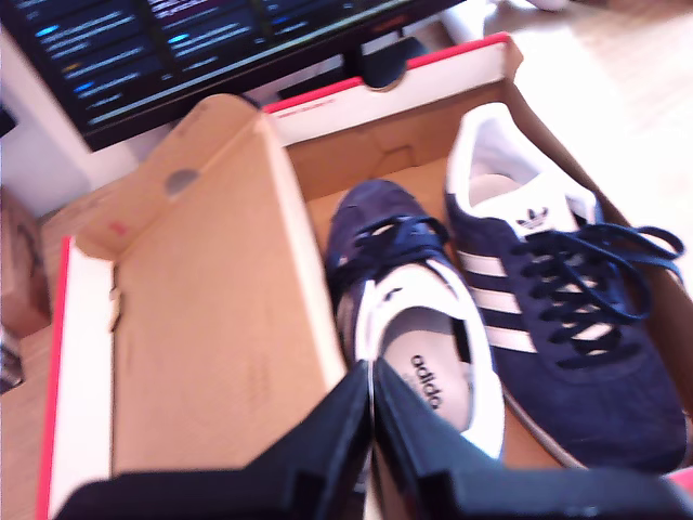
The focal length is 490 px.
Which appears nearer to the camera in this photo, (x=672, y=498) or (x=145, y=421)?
(x=672, y=498)

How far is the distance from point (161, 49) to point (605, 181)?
33.5 cm

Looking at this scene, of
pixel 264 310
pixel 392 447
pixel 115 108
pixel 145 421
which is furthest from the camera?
pixel 115 108

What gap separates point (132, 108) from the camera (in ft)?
1.281

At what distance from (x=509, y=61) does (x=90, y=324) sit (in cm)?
39.7

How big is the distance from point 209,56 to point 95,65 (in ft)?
0.269

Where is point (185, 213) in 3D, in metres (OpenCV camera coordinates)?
(-0.146, -0.047, 0.413)

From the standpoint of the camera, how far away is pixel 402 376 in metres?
0.336

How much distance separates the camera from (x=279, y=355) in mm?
271

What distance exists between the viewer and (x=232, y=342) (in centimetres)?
30.2

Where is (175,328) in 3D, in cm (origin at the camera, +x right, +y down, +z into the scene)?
(-13.0, 4.2, 34.9)

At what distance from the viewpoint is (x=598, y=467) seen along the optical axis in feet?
0.957

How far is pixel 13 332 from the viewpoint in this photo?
0.425 metres

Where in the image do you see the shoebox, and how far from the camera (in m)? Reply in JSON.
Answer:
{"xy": [433, 81], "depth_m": 0.406}

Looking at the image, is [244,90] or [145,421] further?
[244,90]

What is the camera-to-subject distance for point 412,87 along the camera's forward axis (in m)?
0.405

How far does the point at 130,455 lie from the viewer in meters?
0.335

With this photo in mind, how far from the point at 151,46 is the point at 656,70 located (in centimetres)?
49.0
